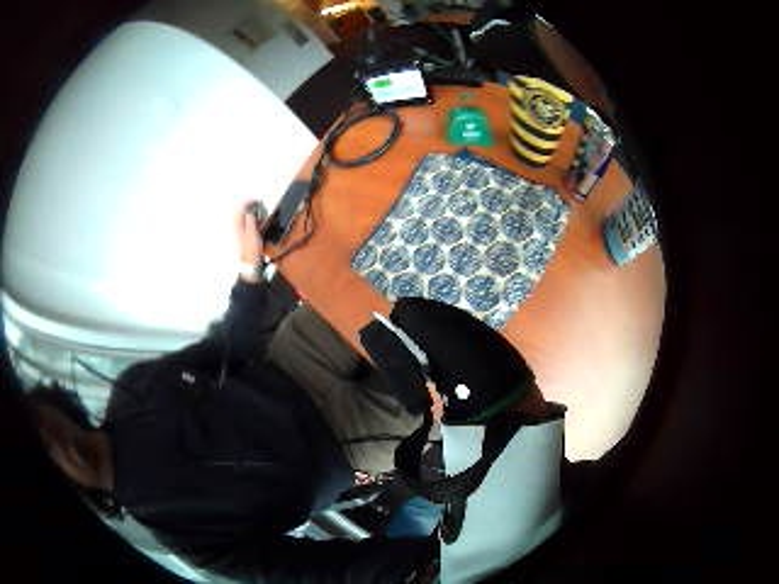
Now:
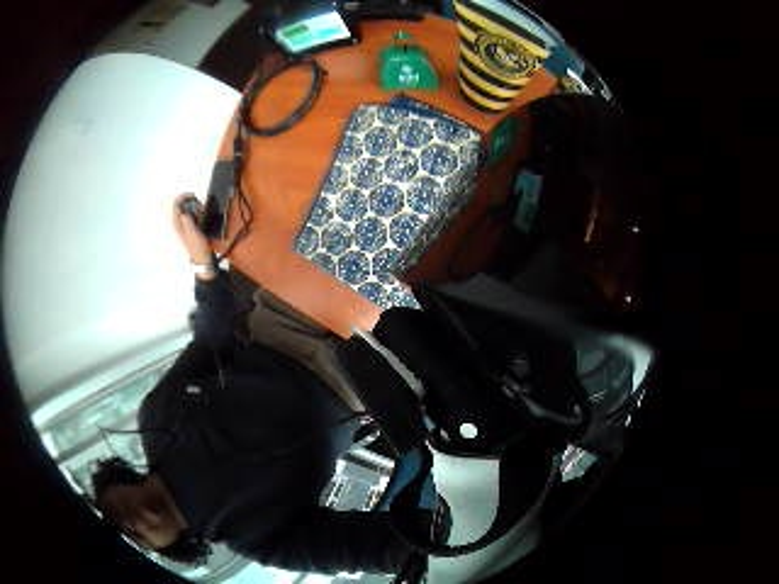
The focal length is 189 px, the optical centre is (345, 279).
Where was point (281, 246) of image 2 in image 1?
[336, 260]
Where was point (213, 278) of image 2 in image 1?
[255, 282]
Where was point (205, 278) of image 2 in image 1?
[248, 280]
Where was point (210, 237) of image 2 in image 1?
[267, 242]
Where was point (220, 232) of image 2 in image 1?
[278, 239]
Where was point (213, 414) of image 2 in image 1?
[199, 408]
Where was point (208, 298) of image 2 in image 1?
[242, 301]
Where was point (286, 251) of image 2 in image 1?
[340, 265]
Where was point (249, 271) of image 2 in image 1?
[295, 280]
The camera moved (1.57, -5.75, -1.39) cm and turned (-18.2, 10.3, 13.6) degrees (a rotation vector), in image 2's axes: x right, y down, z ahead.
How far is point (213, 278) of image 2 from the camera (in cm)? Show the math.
In image 1: (255, 282)
Lens distortion: too large to triangulate
Depth by eye ≈ 35.6 cm
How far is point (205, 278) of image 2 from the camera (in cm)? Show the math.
In image 1: (248, 280)
Lens distortion: too large to triangulate
Depth by eye ≈ 34.7 cm
